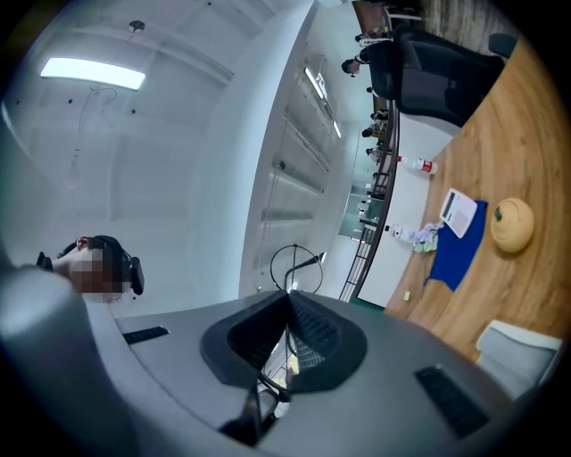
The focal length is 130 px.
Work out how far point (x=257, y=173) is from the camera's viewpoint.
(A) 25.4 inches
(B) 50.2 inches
(B)
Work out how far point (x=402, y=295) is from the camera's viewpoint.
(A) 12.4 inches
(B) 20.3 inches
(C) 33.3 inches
(B)
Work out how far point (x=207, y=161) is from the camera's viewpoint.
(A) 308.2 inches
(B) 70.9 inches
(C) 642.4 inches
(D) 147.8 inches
(B)
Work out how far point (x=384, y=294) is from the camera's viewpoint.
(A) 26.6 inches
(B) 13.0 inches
(A)
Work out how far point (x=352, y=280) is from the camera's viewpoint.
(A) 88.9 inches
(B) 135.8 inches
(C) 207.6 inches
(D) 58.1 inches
(C)
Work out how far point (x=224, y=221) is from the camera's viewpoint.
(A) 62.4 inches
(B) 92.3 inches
(A)
